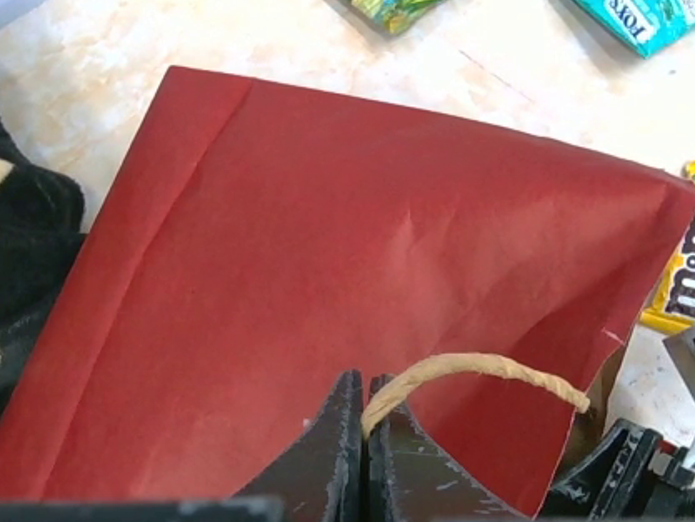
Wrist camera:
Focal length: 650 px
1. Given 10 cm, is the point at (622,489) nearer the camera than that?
No.
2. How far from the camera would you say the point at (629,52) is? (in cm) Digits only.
47.5
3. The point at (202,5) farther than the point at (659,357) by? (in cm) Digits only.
9.5
